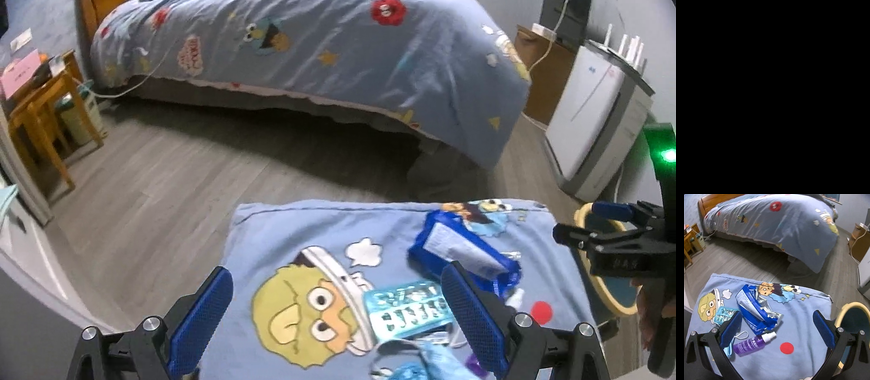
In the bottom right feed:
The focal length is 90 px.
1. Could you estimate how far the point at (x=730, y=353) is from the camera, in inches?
about 6.2 in
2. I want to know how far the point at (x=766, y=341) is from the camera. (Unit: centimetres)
about 19.5 cm
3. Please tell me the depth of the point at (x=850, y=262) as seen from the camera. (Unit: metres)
about 0.786 m
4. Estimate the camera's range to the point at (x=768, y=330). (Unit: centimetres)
about 21.2 cm
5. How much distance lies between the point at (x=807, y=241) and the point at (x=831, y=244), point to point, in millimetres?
about 116 mm
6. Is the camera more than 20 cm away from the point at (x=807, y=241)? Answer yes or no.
yes
